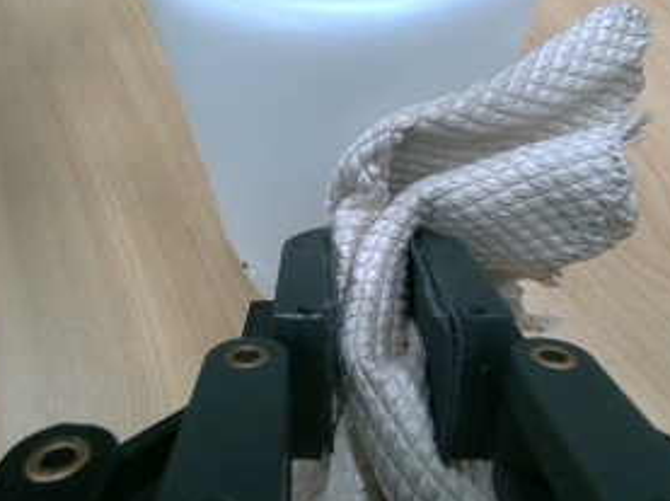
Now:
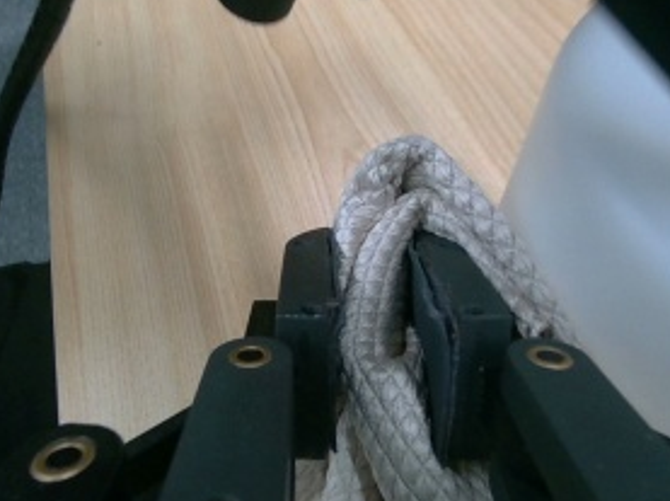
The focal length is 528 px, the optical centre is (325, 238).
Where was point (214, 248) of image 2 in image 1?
[93, 155]
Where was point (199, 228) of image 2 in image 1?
[79, 141]
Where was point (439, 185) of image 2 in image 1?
moved
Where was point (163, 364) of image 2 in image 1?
[53, 254]
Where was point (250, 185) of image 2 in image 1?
[124, 100]
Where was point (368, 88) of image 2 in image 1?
hidden
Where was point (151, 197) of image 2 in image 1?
[30, 121]
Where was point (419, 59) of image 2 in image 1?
out of view
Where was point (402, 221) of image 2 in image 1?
moved
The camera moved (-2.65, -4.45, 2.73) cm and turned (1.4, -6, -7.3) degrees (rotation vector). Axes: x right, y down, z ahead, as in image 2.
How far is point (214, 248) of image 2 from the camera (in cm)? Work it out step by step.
In image 1: (93, 155)
Lens distortion: small
Without the rotation = (93, 155) rotated by (-1.4, 6, 7.3) degrees = (168, 147)
Parallax in y = 147 − 248 = -101 px
Pixels from centre = 147 − 238 = -91 px
Depth = (focal length × move down − pixels from centre × move ahead) ÷ parallax = (528 × (-4.45) − (-91) × 2.73) ÷ (-101) = (-2349.6 − (-248.43)) ÷ (-101) = -2101.17 ÷ (-101) = 20.8 cm
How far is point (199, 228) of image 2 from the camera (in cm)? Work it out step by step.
In image 1: (79, 141)
Lens distortion: small
Without the rotation = (79, 141) rotated by (-1.4, 6, 7.3) degrees = (157, 132)
Parallax in y = 132 − 228 = -96 px
Pixels from centre = 132 − 238 = -106 px
Depth = (focal length × move down − pixels from centre × move ahead) ÷ parallax = (528 × (-4.45) − (-106) × 2.73) ÷ (-96) = (-2349.6 − (-289.38)) ÷ (-96) = -2060.22 ÷ (-96) = 21.5 cm
